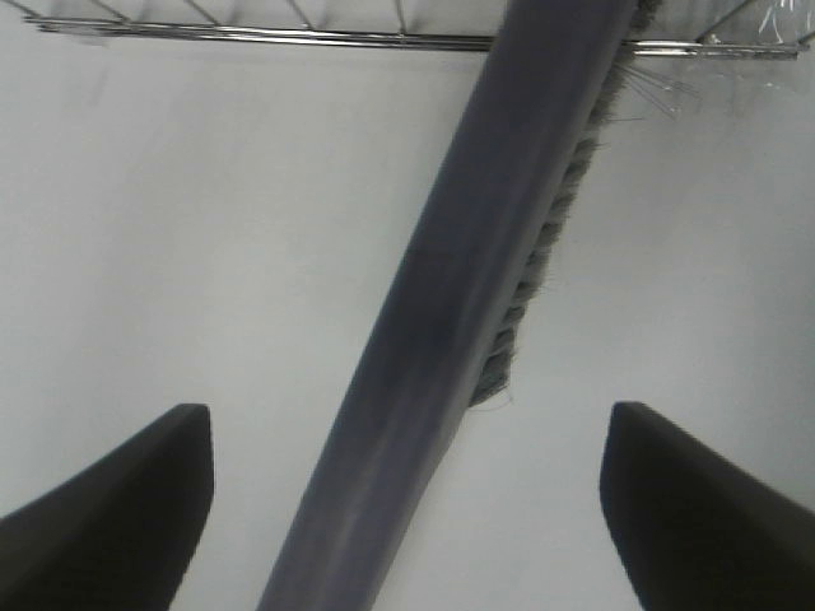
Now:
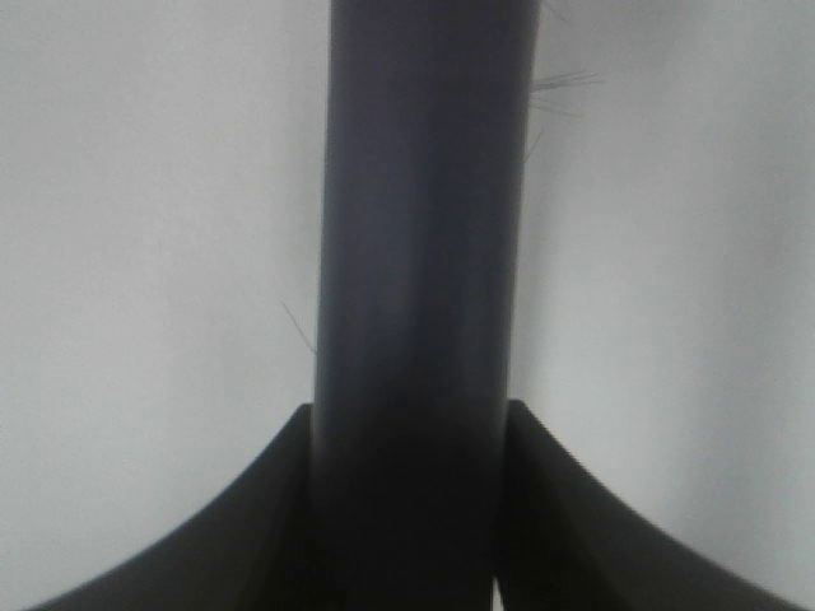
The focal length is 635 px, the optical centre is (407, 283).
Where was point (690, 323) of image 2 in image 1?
hidden
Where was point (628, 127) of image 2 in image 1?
[700, 390]
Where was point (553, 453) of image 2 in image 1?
on the gripper
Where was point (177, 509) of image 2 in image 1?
out of view
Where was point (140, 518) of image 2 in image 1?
out of view
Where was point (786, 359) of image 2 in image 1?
out of view
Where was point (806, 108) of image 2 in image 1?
out of view
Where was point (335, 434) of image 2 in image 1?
moved
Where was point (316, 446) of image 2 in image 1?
on the gripper
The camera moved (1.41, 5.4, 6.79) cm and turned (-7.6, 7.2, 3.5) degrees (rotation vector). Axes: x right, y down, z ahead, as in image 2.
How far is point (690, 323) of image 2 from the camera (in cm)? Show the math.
Same point in image 1: hidden, so can't triangulate
Estimated depth ≈ 24.2 cm
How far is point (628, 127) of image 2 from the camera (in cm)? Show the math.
Same point in image 1: (700, 390)
Lens distortion: small
Without the rotation = (700, 390) rotated by (7.6, -7.2, -3.5) degrees = (608, 287)
Shift in y = 287 - 127 = 160 px
Pixels from centre = 287 - 283 = 4 px
Depth = (focal length * move down - pixels from centre * move ahead) / shift = (635 * 5.4 - 4 * 6.79) / 160 = (3429 - 27.16) / 160 = 3401.84 / 160 = 21.3 cm
